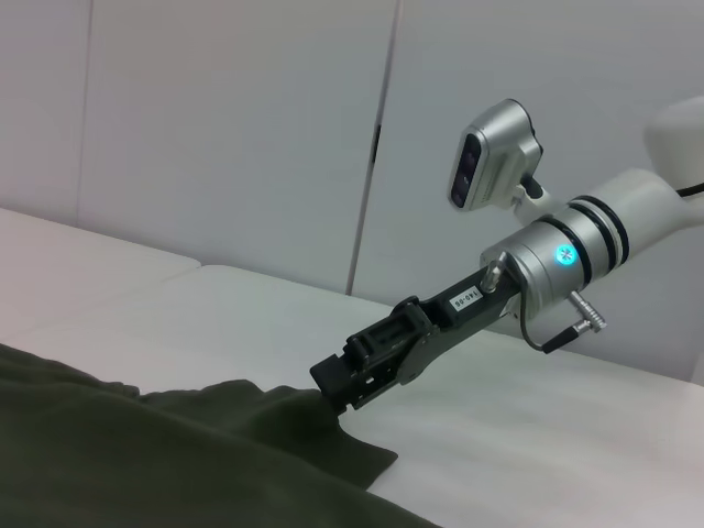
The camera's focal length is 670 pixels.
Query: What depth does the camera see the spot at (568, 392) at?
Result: Approximately 0.615 metres.
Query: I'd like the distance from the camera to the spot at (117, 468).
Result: Close to 0.375 metres.
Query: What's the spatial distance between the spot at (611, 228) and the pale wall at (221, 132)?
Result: Best guess: 0.504 metres.
